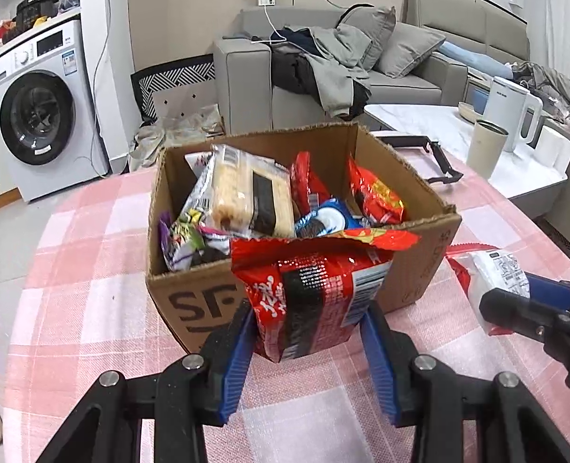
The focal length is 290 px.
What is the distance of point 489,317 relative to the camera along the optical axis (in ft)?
0.50

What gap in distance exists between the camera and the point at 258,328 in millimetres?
106

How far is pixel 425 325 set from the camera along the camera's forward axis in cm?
27.0

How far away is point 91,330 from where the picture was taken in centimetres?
27.8

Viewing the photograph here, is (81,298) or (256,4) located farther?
(256,4)

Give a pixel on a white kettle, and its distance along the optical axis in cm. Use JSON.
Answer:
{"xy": [513, 113], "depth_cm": 79.6}

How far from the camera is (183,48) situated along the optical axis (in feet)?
5.78

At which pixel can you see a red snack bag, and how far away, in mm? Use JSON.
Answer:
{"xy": [313, 294], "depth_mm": 92}

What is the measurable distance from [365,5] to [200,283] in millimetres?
2293

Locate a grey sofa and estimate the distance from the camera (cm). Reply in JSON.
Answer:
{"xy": [405, 91], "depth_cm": 159.0}

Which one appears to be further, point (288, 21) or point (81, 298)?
point (288, 21)

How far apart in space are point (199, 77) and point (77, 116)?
1.03m

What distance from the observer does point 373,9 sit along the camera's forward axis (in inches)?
57.49

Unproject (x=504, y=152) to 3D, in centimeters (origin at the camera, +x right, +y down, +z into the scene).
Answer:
(87.9, -32.4, 89.6)

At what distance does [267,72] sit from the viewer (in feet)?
4.32

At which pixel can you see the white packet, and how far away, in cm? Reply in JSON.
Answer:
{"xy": [497, 273], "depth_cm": 16.4}

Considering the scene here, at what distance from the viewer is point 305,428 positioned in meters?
0.20

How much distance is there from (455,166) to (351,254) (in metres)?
0.56

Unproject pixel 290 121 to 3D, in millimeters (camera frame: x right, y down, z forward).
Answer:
(26, -623, 1570)

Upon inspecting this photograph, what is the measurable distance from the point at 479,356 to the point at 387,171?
23.0cm

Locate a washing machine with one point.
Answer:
(35, 115)

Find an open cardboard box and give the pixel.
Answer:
(417,247)

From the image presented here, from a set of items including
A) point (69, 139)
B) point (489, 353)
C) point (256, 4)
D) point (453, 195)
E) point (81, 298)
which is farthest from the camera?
point (256, 4)
